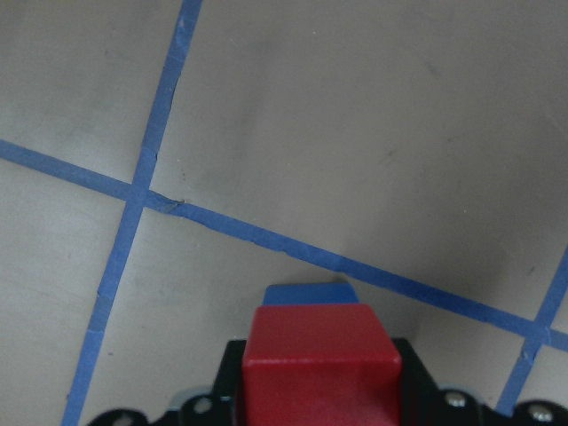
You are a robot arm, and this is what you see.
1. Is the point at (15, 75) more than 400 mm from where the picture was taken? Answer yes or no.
No.
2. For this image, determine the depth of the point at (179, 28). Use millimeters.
216 mm.
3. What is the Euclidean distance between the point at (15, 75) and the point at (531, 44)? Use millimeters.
274 mm.
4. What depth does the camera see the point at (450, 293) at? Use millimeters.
230 mm.
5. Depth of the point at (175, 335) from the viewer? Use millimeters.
238 mm.
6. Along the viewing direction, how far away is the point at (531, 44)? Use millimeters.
212 mm.
